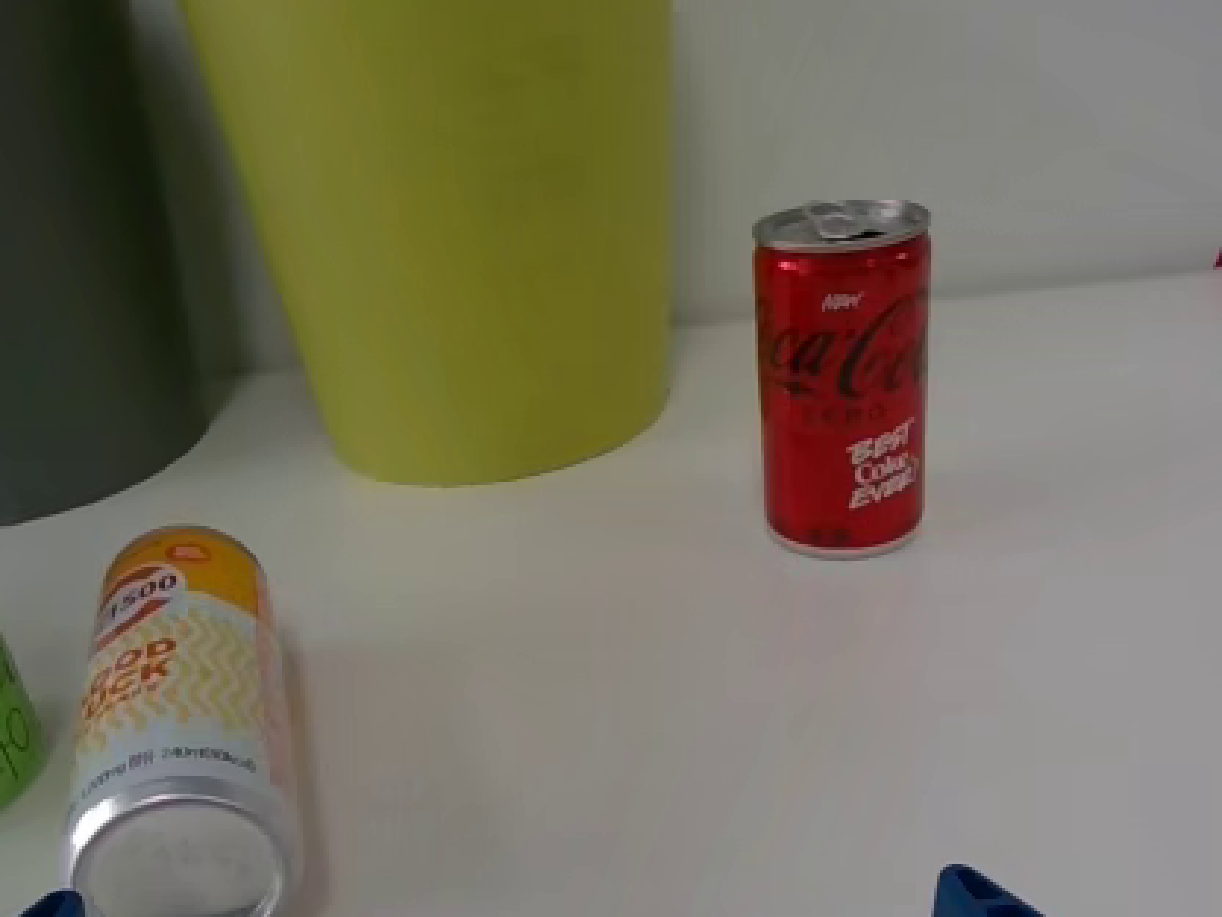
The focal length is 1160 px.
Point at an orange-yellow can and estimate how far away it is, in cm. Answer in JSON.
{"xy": [180, 789], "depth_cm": 24.4}
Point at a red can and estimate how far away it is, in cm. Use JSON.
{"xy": [841, 318], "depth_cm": 33.6}
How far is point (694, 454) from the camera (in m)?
0.469
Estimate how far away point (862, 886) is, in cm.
25.8
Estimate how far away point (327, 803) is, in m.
0.309
